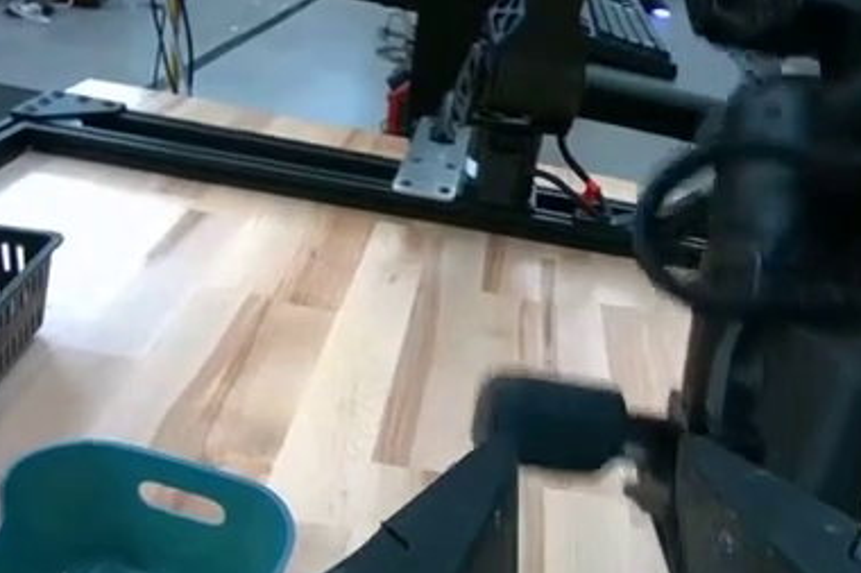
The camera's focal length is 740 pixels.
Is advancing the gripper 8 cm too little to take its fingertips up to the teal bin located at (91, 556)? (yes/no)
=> Yes
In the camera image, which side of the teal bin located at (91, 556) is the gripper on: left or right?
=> right
